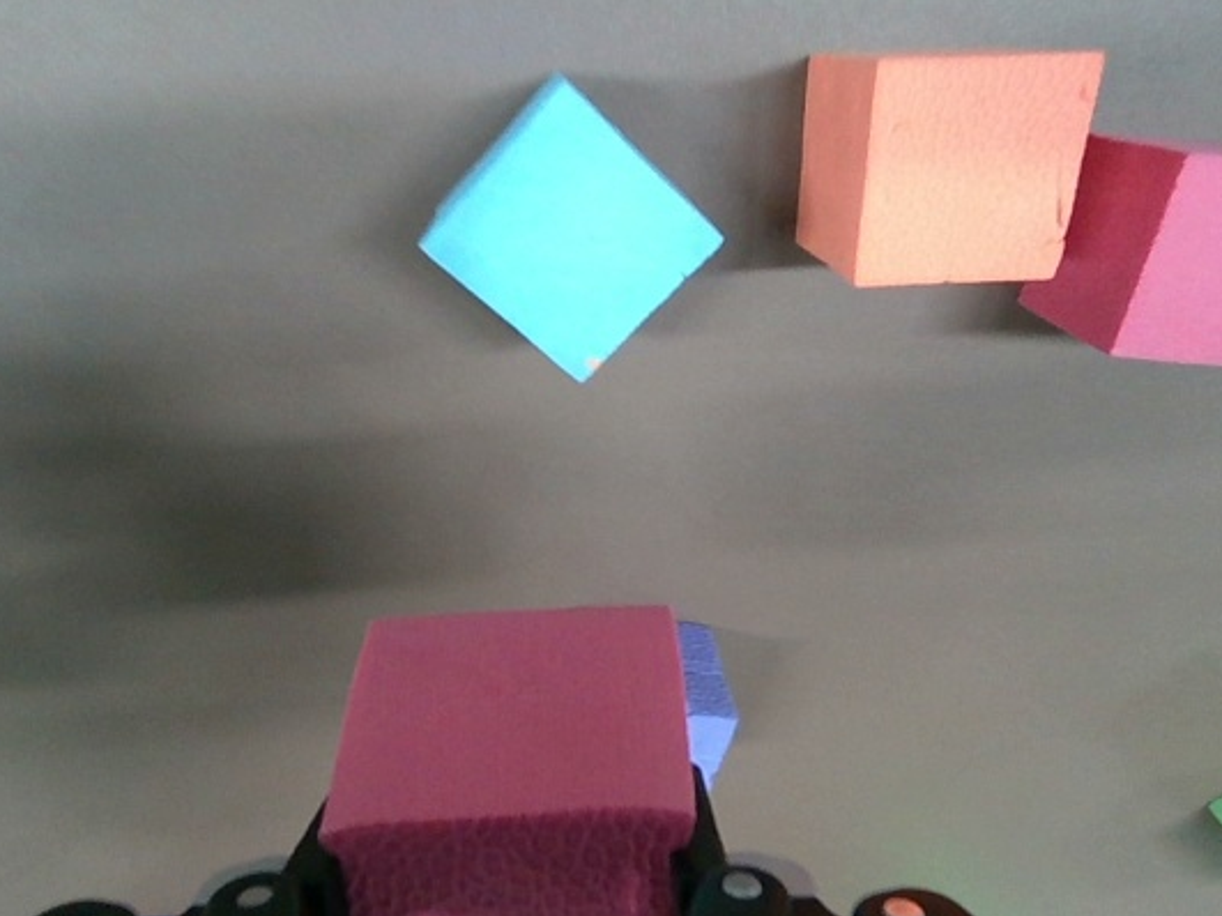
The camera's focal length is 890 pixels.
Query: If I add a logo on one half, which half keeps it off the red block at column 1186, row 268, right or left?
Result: left
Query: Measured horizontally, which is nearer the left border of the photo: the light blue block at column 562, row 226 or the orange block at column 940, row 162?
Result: the light blue block
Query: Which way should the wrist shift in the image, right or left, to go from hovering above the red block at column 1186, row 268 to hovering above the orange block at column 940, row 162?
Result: left
